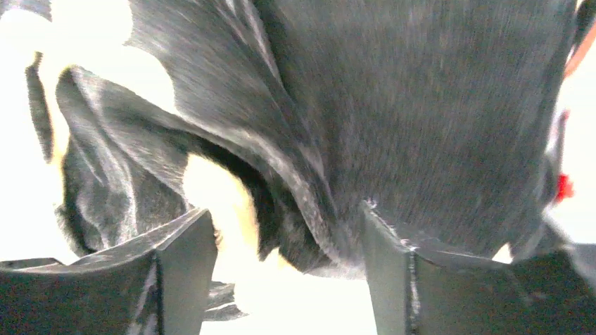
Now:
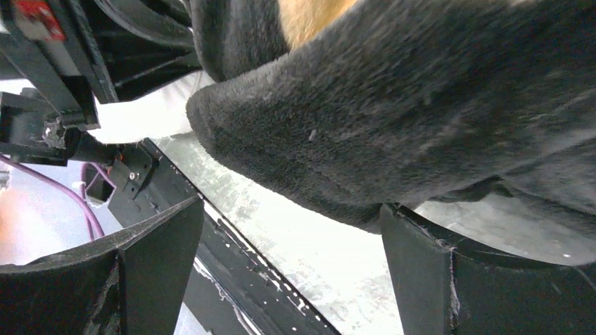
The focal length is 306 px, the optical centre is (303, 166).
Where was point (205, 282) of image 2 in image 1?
out of view
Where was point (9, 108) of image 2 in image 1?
out of view
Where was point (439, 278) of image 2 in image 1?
on the gripper
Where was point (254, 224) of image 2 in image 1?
hidden
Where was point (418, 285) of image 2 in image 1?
on the gripper
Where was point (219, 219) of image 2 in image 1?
hidden
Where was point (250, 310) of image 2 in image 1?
out of view
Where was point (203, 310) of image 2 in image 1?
out of view
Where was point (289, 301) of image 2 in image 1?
out of view
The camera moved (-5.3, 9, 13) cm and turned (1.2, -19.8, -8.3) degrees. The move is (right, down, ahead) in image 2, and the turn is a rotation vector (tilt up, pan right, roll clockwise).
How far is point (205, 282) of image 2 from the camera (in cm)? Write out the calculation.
Same point in image 1: out of view, so can't triangulate
Depth ~ 36.5 cm
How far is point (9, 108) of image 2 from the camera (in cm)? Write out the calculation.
Same point in image 1: out of view, so can't triangulate
Depth ~ 32.9 cm
